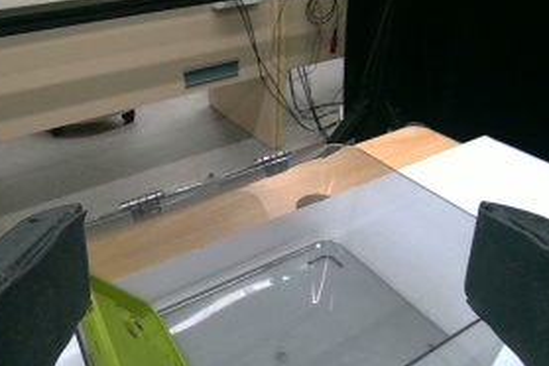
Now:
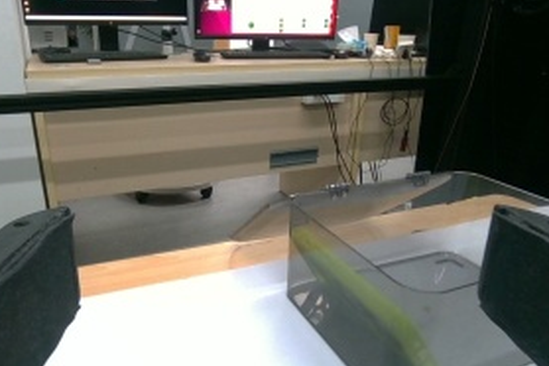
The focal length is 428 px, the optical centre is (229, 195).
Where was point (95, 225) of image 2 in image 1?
[4, 168]
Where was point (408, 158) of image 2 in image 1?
[338, 60]
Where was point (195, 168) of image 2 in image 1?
[99, 98]
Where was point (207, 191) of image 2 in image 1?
[130, 115]
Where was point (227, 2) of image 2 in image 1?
out of view
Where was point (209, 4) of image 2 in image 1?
out of view
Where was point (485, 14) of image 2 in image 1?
out of view
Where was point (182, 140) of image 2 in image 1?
[73, 68]
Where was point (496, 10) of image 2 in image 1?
out of view
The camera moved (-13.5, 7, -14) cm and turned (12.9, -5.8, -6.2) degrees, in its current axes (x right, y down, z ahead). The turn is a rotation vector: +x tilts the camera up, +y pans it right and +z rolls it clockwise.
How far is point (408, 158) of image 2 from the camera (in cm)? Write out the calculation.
Match in image 1: (338, 60)
Lens distortion: small
Without the rotation = (338, 60) rotated by (-12.9, 5.8, 6.2) degrees = (389, 172)
Disparity in x = 389 - 408 = -19 px
Pixels from centre = 389 - 229 = 160 px
Depth = (focal length * move right - pixels from centre * move ahead) / disparity = (428 * (-13.5) - 160 * (-14)) / (-19) = (-5778 - (-2240)) / (-19) = -3538 / (-19) = 186.2 cm
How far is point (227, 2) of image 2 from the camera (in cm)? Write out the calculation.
Match in image 1: out of view, so can't triangulate
Estimated depth ≈ 169.3 cm
